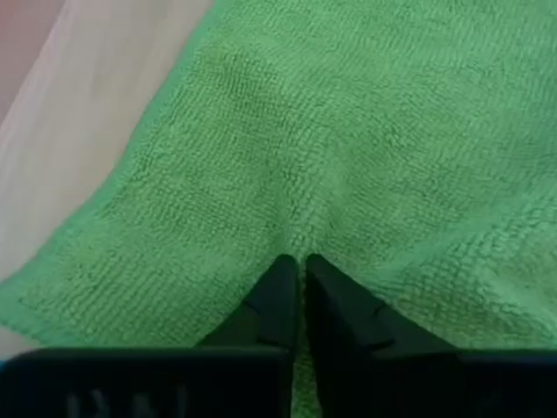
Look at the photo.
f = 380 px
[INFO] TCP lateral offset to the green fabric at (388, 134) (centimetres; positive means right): 3
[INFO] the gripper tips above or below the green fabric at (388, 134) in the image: below
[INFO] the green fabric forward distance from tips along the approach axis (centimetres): 2
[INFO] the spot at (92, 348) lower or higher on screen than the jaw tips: lower
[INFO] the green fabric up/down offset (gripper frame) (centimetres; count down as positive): -4
